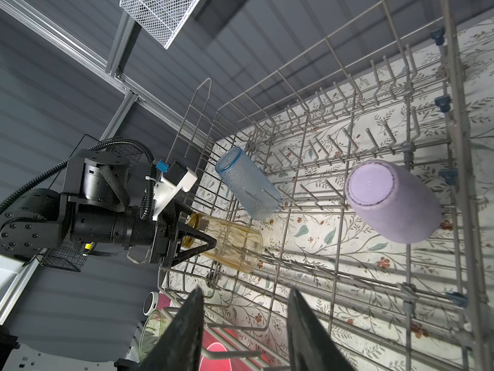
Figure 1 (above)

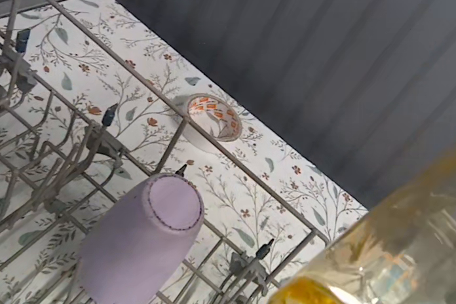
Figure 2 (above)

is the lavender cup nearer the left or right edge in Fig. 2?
left
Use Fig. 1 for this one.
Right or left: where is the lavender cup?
right
